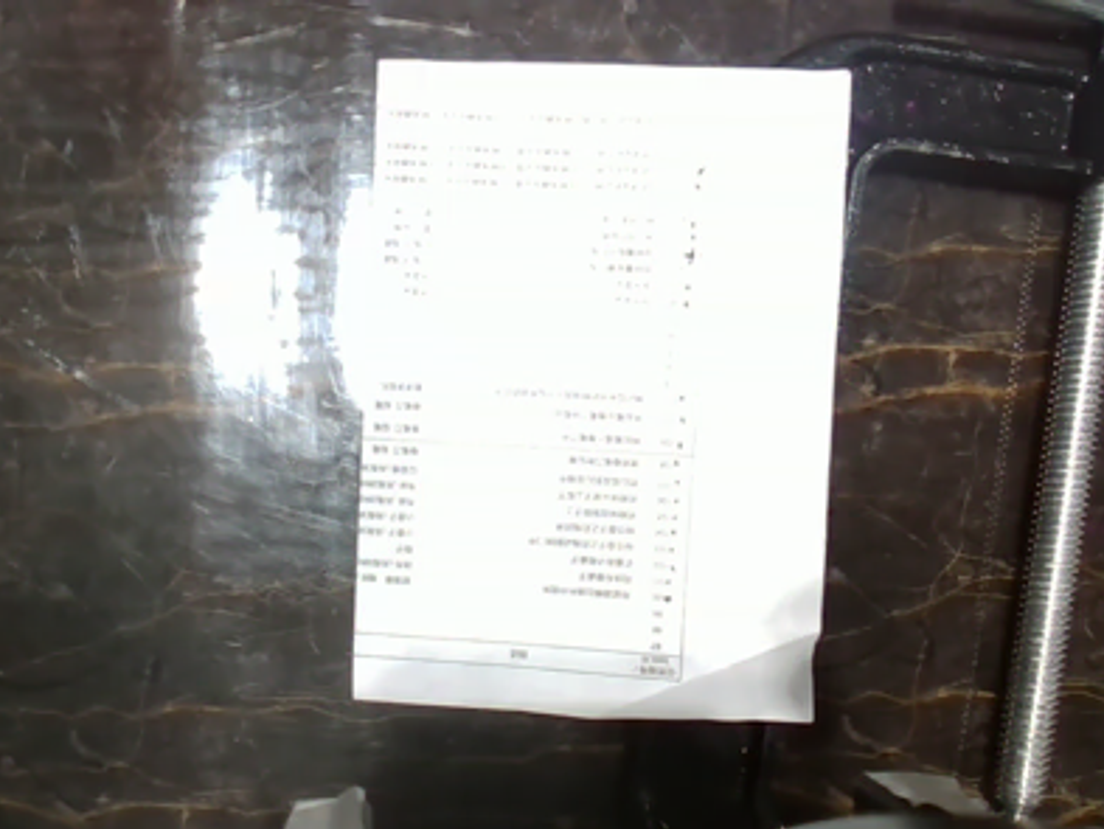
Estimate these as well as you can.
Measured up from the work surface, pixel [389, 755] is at 0 centimetres.
